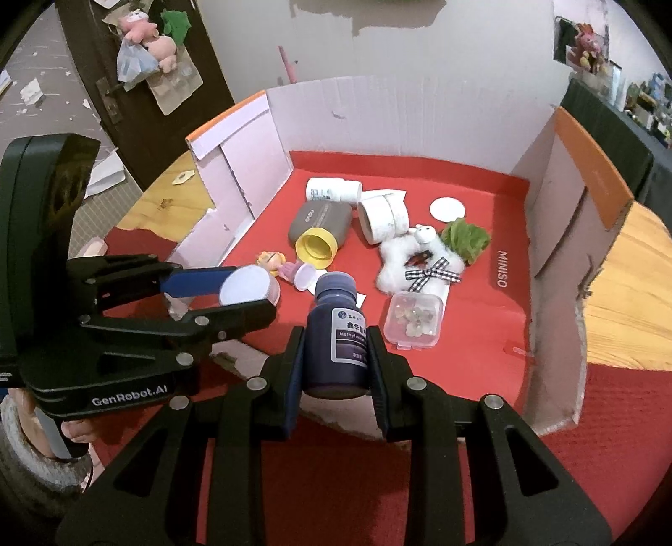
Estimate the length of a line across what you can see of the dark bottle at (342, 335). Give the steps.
Real span: about 2.6 cm
Edges: (305, 335), (366, 335)
Span in the image = 366 - 305 = 61 px
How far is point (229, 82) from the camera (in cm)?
121.6
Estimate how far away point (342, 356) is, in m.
0.095
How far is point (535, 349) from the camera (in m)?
0.123
